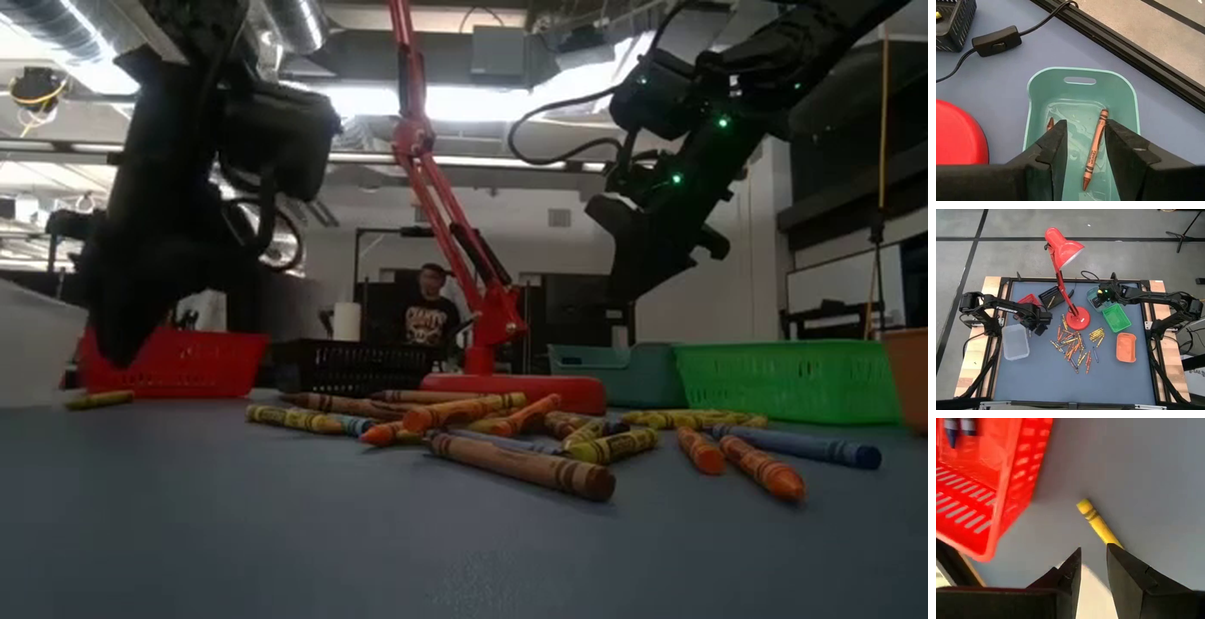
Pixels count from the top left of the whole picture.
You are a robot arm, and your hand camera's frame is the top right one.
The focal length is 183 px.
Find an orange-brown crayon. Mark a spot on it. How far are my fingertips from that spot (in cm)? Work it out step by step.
Where the fingertips would meet: pixel (1087, 131), depth ≈ 10.9 cm
Orange-brown crayon: pixel (1094, 147), depth ≈ 20.3 cm
Ahead = object depth − fingertip depth = 20.3 − 10.9 = 9.4 cm
Right of the fingertips ≈ 1.7 cm
Down from the fingertips ≈ 3.5 cm
Straight-line distance = √(ahead² + right² + down²) = √(9.4² + 1.7² + 3.5²) = 10.2 cm
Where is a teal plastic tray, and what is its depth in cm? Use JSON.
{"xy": [1125, 105], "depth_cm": 18.8}
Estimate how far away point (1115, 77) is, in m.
0.18
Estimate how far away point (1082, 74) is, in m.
0.19
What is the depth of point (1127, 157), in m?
0.07
